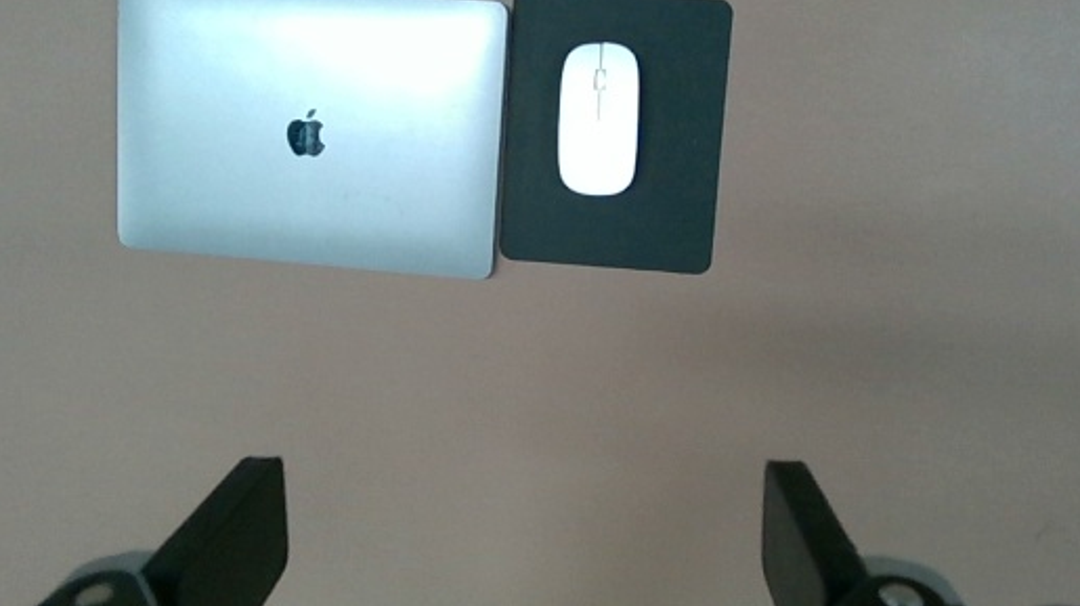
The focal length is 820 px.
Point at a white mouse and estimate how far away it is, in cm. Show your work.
Pixel: (598, 91)
Endpoints: (598, 42), (598, 196)
Apparent size = 196 − 42 = 154 px
Actual size ≈ 11.4 cm
Distance from the camera = focal length × actual size ÷ apparent size = 820 × 11.4 ÷ 154 = 60.7 cm
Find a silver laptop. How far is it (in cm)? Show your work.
Pixel: (300, 124)
Endpoints: (118, 116), (499, 140)
Apparent size = √((499 − 118)² + (140 − 116)²) = 382 px
Actual size ≈ 30.3 cm
Distance from the camera = focal length × actual size ÷ apparent size = 820 × 30.3 ÷ 382 = 65.0 cm
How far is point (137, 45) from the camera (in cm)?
62.6
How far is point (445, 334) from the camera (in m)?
0.644
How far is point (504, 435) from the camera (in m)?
0.651
